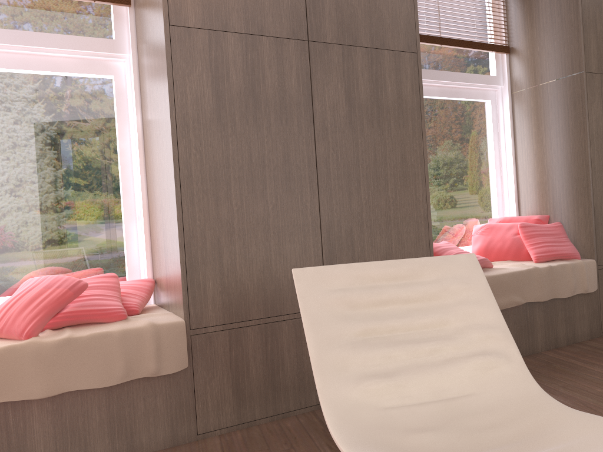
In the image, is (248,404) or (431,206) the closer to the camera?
(248,404)

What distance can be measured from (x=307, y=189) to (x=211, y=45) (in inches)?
31.0

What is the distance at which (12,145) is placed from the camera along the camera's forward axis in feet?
8.52

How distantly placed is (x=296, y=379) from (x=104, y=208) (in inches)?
53.3

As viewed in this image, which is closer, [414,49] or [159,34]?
[159,34]

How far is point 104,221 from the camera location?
9.14 feet

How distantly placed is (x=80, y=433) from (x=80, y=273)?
3.04ft

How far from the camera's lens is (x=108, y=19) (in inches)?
109

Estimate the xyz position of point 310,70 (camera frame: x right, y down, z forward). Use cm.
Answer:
(4, -76, 256)

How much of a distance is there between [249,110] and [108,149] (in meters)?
0.90

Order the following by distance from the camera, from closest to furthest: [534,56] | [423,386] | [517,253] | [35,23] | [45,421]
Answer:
[423,386] < [45,421] < [35,23] < [517,253] < [534,56]

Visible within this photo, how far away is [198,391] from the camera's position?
2.27 metres

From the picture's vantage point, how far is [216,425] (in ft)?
7.55

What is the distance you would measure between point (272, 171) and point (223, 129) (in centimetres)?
30

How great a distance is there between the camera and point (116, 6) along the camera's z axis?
2.76m

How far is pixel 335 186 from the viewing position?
8.57ft

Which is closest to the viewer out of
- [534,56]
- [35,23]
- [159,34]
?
[159,34]

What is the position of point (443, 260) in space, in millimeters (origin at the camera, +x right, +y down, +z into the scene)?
(509, 124, 1875)

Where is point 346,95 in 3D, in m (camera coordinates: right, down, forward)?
(0.23, -0.67, 2.65)

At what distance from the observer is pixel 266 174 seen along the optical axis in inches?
96.1

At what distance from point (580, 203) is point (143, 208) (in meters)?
2.89

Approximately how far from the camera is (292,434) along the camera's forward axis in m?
2.26

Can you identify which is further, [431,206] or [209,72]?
[431,206]
